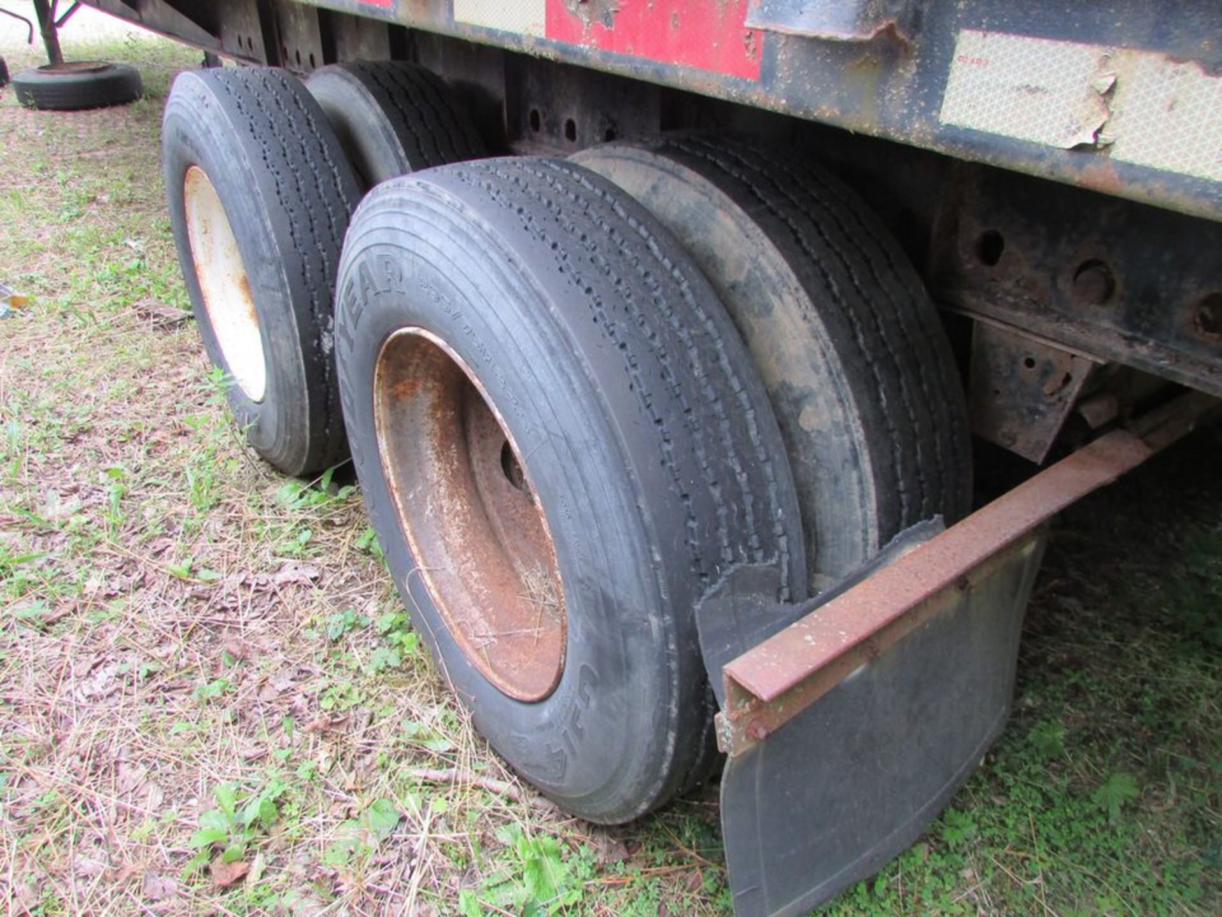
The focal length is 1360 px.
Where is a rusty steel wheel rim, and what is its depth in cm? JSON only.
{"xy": [470, 515], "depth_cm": 215.3}
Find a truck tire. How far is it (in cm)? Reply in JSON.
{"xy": [556, 465], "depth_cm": 159.6}
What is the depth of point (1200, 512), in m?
2.51
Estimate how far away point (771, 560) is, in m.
1.62
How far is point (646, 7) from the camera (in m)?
1.44
